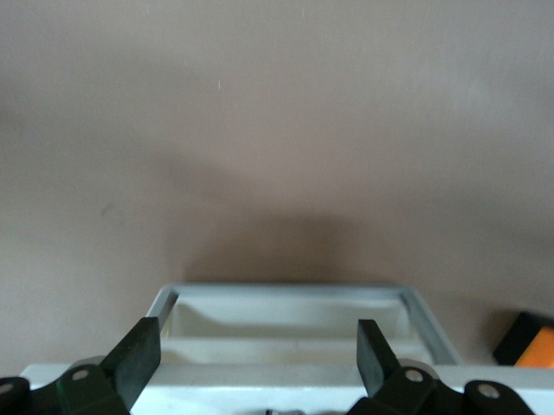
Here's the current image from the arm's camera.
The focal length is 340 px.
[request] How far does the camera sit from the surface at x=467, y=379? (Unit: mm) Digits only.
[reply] 192
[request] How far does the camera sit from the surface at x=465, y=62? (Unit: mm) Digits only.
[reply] 293
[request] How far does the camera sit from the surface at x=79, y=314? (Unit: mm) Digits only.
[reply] 418
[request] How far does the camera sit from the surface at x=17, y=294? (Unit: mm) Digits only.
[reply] 410
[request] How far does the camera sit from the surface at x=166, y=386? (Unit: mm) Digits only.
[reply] 182
